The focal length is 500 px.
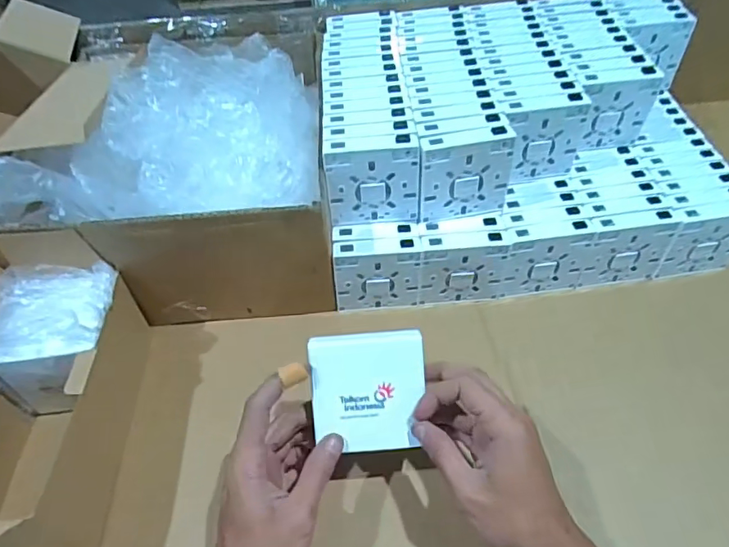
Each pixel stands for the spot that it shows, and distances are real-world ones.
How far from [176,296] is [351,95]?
0.270 m

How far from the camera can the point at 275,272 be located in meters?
0.491

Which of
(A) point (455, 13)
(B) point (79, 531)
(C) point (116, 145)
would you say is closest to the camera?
(B) point (79, 531)

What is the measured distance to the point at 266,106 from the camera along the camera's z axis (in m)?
0.583

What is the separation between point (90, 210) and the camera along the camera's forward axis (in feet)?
1.512

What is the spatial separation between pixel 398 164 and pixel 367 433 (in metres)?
0.236

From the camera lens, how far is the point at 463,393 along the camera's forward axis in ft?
1.167

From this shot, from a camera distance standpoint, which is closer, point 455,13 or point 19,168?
point 19,168

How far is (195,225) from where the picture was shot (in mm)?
437

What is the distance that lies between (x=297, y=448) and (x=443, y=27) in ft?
1.612

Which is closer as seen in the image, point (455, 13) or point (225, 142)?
point (225, 142)

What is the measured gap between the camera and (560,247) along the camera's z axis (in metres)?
0.503

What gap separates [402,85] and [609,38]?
0.247 meters

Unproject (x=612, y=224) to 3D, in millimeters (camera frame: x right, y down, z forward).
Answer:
(247, -49, 501)

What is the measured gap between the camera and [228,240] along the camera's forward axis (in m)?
0.454

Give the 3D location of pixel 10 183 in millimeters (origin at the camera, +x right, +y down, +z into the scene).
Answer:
(-288, -74, 409)

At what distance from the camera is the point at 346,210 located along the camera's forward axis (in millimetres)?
495

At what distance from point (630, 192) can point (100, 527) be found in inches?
23.05

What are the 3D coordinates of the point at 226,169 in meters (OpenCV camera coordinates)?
(-0.139, -0.105, 0.508)

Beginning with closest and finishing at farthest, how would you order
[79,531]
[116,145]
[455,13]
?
[79,531]
[116,145]
[455,13]

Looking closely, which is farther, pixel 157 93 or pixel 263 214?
pixel 157 93

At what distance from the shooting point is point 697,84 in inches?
31.79

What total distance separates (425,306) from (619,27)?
389 mm
